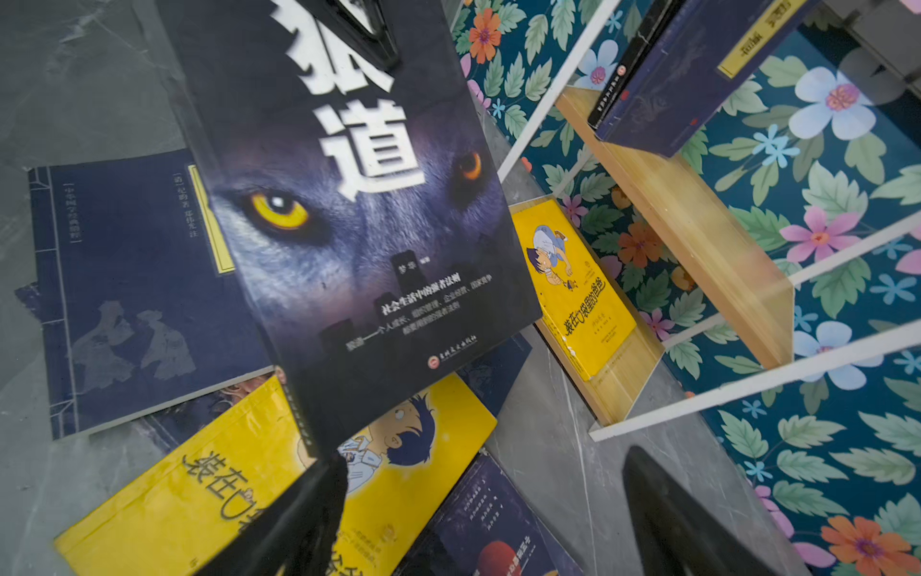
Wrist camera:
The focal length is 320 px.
[request] Which way should the gripper move sideways to back away from the dark wolf book located at (340, 150), left or right, from the camera's view?
[reply] right
[request] By the rule that equal-sized things look smaller with distance, which of two equal-sized objects at these positions would seem largest, the dark wolf book located at (340, 150) or the yellow book located at (590, 320)?
[reply] the dark wolf book
[request] If an ultrasonic sensor beside the lens pinged both, which echo would return last: the yellow book located at (590, 320) or the dark wolf book located at (340, 150)?
[reply] the yellow book
[request] Numbering them 1 and 2 from the left in this photo, which gets number 1, the dark wolf book located at (340, 150) or the yellow book located at (590, 320)?
[reply] the dark wolf book
